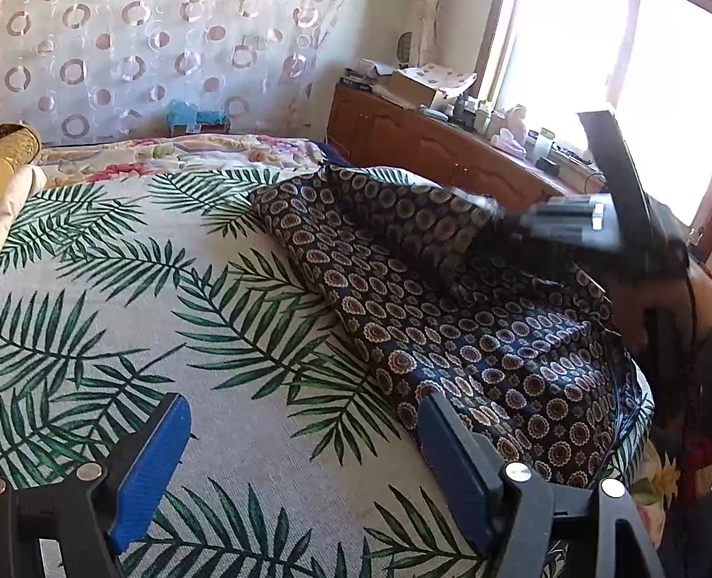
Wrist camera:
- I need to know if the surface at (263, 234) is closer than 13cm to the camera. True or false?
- False.
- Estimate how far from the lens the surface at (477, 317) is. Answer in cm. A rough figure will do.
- 26cm from the camera.
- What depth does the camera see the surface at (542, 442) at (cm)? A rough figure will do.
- Approximately 18cm.
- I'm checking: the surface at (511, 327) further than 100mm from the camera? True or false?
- True.
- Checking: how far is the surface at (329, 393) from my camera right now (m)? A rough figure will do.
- Its depth is about 0.19m.
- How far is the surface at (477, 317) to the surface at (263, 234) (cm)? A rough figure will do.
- Close to 19cm.
